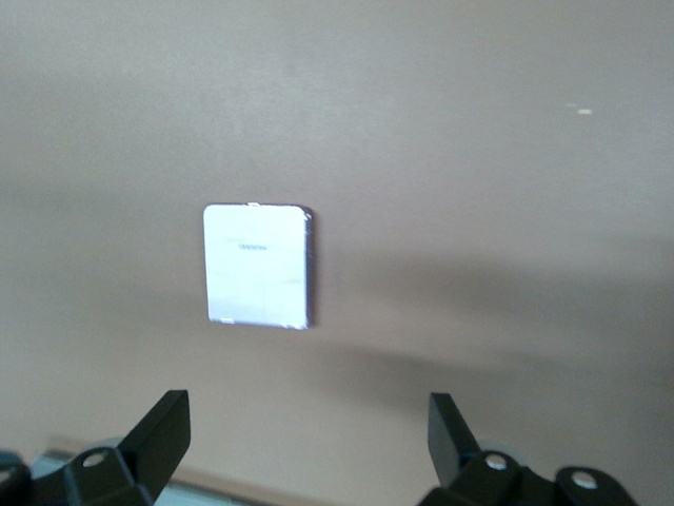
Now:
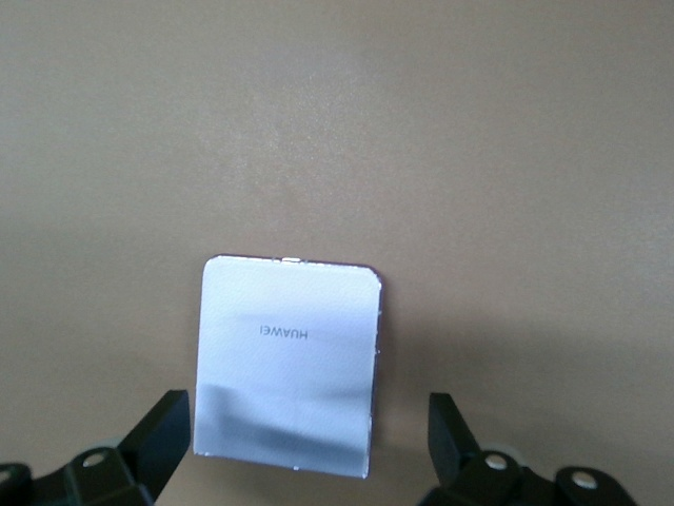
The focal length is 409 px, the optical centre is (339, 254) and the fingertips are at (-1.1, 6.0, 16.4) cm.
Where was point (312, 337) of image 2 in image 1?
[268, 249]
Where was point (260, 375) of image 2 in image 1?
[241, 273]
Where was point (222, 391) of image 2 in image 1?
[221, 285]
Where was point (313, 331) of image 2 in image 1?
[268, 246]
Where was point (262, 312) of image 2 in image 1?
[240, 236]
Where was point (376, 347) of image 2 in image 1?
[306, 253]
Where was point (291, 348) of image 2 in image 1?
[257, 256]
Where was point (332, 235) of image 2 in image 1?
[279, 187]
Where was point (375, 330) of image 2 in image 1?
[304, 243]
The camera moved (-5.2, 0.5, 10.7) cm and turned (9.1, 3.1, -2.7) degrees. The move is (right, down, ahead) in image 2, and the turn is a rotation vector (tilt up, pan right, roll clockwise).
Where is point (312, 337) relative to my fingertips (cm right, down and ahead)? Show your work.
Same point in image 1: (268, 249)
Lens distortion: small
With the camera's turn undone = (268, 249) rotated by (-9.1, -3.1, 2.7) degrees = (243, 311)
Shift in x = 243 - 312 = -69 px
Pixels from centre = 243 - 339 = -96 px
Depth = (focal length * move right - pixels from centre * move ahead) / shift = (409 * (-5.2) - (-96) * 10.7) / (-69) = (-2126.8 - (-1027.2)) / (-69) = -1099.6 / (-69) = 15.9 cm
Right of the camera = (x - centre x) * depth / focal length = (312 - 339) * 15.9 / 409 = -1.0 cm
Down from the camera = (y - centre y) * depth / focal length = (337 - 254) * 15.9 / 409 = 3.2 cm
From the fingertips = (right, down, depth) - fingertips = (-1.0, 3.2, 15.9) - (-1.1, 6.0, 16.4) = (0.1, -2.8, -0.5) cm
Would the fingertips close on that exact spot? no
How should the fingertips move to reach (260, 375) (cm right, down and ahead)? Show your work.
Same point in image 1: (241, 273)
Lens distortion: small
With the camera's turn undone = (241, 273) rotated by (-9.1, -3.1, 2.7) degrees = (213, 335)
Shift in x = 213 - 260 = -47 px
Pixels from centre = 213 - 339 = -126 px
Depth = (focal length * move right - pixels from centre * move ahead) / shift = (409 * (-5.2) - (-126) * 10.7) / (-47) = (-2126.8 - (-1348.2)) / (-47) = -778.6 / (-47) = 16.6 cm
Right of the camera = (x - centre x) * depth / focal length = (260 - 339) * 16.6 / 409 = -3.2 cm
Down from the camera = (y - centre y) * depth / focal length = (375 - 254) * 16.6 / 409 = 4.9 cm
From the fingertips = (right, down, depth) - fingertips = (-3.2, 4.9, 16.6) - (-1.1, 6.0, 16.4) = (-2.1, -1.1, 0.2) cm
Would the fingertips close on that exact spot? maybe
